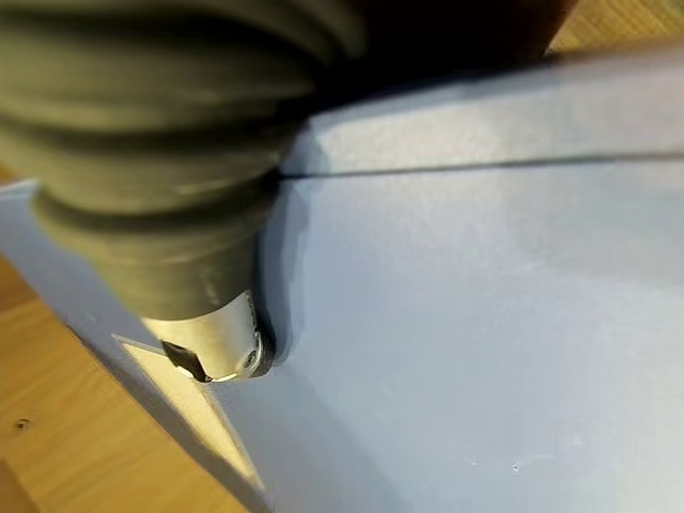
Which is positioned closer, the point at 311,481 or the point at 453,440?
the point at 453,440

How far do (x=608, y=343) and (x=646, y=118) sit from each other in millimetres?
31

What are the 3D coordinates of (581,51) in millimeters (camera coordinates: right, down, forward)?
(29, -25, 37)

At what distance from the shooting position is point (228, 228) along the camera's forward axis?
5.9 centimetres

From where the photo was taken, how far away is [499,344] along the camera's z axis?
5.9cm

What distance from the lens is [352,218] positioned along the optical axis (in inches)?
2.39

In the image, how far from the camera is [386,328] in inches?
2.96

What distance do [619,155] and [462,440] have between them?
6.9 centimetres

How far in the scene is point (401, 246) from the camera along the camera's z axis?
0.059 m

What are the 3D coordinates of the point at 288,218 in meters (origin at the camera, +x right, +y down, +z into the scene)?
(-0.008, -0.011, 0.069)

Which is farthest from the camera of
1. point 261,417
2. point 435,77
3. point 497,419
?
point 261,417

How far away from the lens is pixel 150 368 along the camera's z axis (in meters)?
0.180

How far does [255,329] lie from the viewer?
9.6cm

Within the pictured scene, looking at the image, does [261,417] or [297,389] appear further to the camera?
[261,417]

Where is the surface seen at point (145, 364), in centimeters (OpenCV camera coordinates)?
(-9.8, 5.1, 18.5)

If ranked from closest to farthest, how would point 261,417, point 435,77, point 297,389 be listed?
point 435,77 < point 297,389 < point 261,417

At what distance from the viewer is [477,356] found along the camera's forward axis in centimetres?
6.3

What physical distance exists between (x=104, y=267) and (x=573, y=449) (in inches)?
3.78

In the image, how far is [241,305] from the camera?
0.258 ft

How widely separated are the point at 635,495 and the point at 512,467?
0.022 meters

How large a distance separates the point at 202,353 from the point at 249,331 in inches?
0.49

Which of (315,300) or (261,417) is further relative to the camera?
(261,417)

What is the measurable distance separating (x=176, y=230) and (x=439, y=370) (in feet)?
0.192
